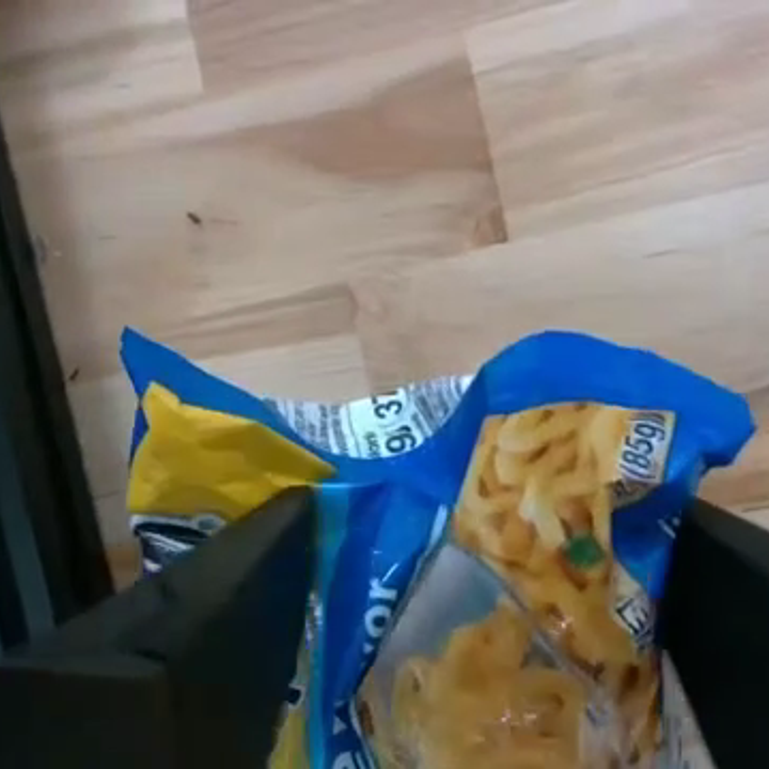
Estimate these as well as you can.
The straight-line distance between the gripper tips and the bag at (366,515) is 0.025 metres.
